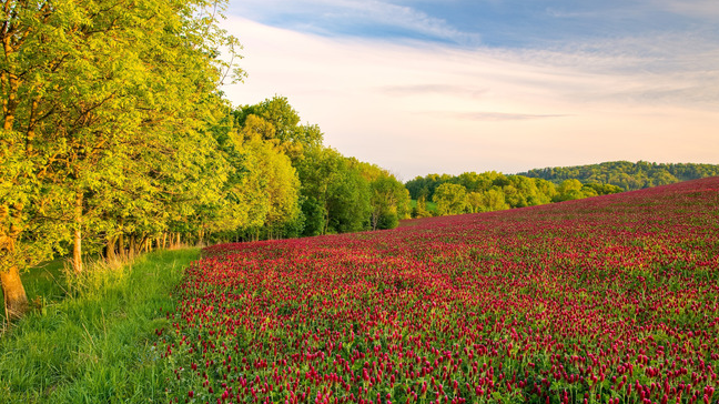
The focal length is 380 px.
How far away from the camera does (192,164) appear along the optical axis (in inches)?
534

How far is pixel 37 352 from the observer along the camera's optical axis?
5662mm

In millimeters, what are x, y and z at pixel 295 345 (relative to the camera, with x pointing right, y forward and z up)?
(-853, 5204, -1916)

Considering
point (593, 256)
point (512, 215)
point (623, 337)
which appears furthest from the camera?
point (512, 215)

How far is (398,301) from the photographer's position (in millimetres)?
6438

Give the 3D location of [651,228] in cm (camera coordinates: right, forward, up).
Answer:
(894, 1161, -79)

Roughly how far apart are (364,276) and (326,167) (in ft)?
141

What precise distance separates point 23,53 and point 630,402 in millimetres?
11274

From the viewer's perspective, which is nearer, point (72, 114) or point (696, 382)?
point (696, 382)

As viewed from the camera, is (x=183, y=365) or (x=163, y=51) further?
(x=163, y=51)

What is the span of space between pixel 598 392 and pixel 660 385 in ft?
1.65

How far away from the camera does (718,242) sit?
348 inches

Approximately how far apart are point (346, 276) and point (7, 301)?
27.5ft

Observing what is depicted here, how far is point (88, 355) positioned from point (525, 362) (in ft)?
18.0

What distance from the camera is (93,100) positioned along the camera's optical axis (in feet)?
28.4

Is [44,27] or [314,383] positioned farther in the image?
[44,27]

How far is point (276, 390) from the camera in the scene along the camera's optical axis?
3.90m

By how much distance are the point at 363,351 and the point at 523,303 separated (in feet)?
8.60

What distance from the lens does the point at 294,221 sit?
136 feet

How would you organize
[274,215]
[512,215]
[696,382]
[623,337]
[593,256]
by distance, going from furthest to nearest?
[274,215] → [512,215] → [593,256] → [623,337] → [696,382]

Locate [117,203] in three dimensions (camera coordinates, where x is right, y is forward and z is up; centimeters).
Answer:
(-762, 1211, -4)

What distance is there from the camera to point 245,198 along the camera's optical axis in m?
30.5

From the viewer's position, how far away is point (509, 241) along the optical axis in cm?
1192
